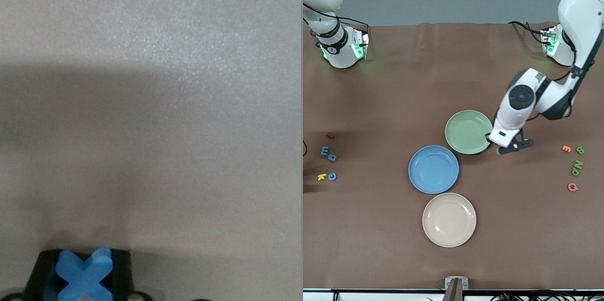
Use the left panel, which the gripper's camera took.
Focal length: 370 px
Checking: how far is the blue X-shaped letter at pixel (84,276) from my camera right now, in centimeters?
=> about 14.5 cm
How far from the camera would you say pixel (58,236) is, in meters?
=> about 0.149 m
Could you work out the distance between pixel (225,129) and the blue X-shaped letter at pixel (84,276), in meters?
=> about 0.082 m
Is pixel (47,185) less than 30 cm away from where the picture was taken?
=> yes
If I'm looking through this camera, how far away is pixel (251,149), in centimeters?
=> about 15.0 cm
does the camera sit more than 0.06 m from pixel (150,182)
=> yes
